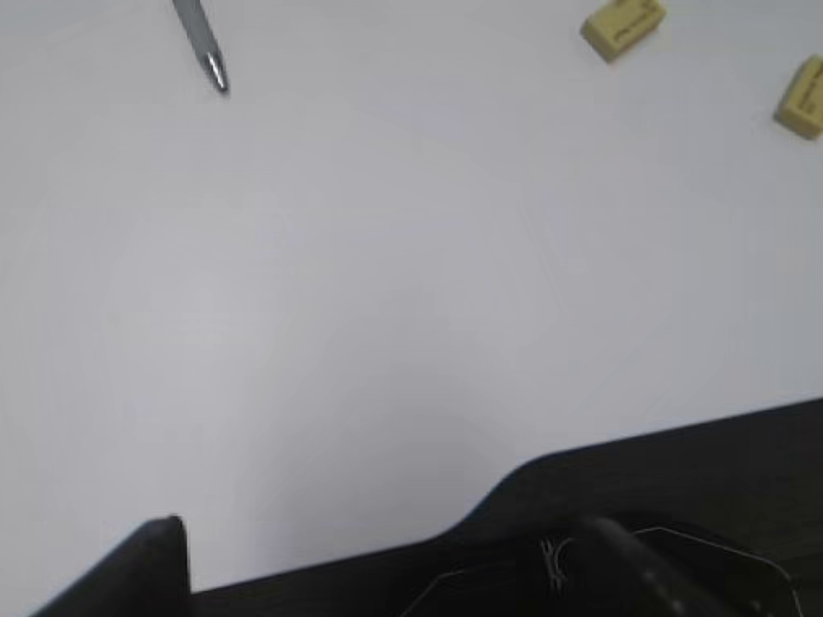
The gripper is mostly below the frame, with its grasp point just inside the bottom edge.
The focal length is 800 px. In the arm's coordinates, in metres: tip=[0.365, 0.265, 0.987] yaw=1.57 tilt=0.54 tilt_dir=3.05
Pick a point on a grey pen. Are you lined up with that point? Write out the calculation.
Grey pen: pixel (199, 43)
Going straight down, the gripper lands at: (339, 535)
Gap right in the image: about -0.066 m
Gap up in the image: about 0.214 m
Image right, in the arm's axes = (cos(yaw), sin(yaw)) = (cos(1.57), sin(1.57)) = (0.001, 1.000)
Image up, in the arm's axes = (-sin(yaw), cos(yaw)) = (-1.000, 0.001)
Move = gap right * image right + gap up * image up = -0.066 * (0.001, 1.000) + 0.214 * (-1.000, 0.001) = (-0.214, -0.066) m
Target = tip + move = (0.365, 0.265) + (-0.214, -0.066) = (0.151, 0.199) m
Length of the move = sqrt((-0.214)^2 + (-0.066)^2) = 0.224 m
Lined up (within 0.02 m)? 0.224 >= 0.02, so no
